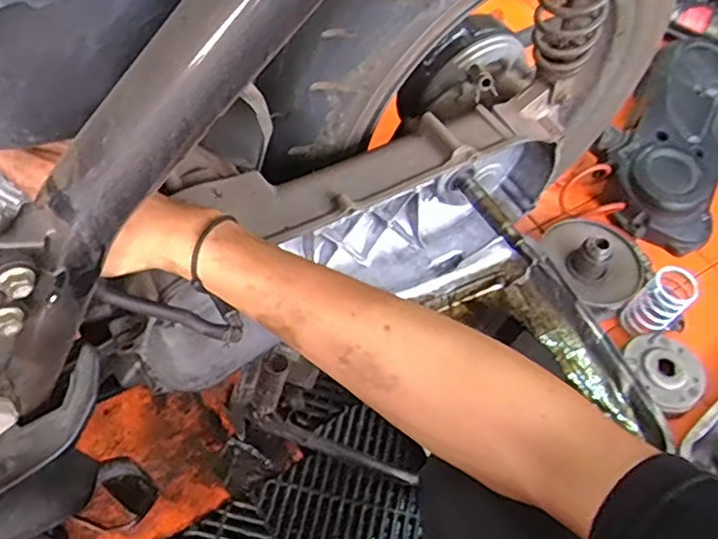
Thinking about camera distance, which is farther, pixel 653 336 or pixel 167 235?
pixel 653 336

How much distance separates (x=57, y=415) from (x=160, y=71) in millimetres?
242

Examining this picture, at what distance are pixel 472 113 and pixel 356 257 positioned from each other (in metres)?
0.190

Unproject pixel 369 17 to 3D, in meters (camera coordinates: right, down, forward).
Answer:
(0.008, -0.203, 0.507)

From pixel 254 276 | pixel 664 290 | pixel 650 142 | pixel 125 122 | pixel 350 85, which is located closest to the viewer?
pixel 125 122

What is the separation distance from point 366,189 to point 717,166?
742 mm

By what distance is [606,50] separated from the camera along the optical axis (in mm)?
739

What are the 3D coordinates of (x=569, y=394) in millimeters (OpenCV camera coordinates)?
(116, 69, 347)

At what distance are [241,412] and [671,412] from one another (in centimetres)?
55.8

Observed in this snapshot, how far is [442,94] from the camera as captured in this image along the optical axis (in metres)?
0.665

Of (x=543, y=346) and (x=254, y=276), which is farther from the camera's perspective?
(x=543, y=346)

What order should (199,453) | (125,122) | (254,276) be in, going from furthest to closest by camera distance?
1. (199,453)
2. (254,276)
3. (125,122)

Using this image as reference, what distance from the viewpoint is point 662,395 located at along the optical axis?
2.738 ft

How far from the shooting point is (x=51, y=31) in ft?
0.934

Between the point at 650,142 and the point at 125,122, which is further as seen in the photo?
the point at 650,142

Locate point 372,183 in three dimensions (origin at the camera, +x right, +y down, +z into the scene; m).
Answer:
(0.011, -0.072, 0.525)

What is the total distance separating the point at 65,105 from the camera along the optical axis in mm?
325

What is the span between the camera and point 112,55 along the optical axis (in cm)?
31.0

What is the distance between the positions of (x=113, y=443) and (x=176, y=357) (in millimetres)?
250

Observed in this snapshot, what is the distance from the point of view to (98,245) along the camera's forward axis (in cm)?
32.8

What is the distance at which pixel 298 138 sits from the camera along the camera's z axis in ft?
1.889

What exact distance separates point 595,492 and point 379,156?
0.330 m

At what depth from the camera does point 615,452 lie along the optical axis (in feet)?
1.069
